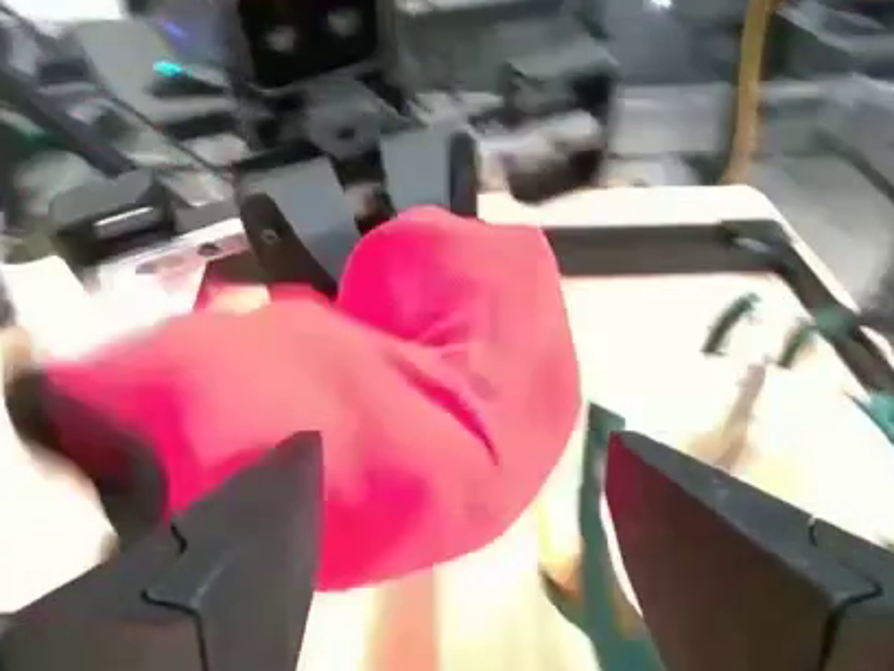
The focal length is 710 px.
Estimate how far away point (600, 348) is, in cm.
59.2
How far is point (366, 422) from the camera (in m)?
0.132
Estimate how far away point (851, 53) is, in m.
3.233
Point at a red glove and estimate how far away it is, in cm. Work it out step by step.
Location: (420, 368)
Edge pixels: (270, 304), (388, 577)
Size in the image = sqrt((388 - 270)^2 + (577 - 304)^2) = 297 px
Actual size: about 5.9 cm
Distance from the camera = focal length * actual size / size in the image = 710 * 5.9 / 297 = 14.1 cm
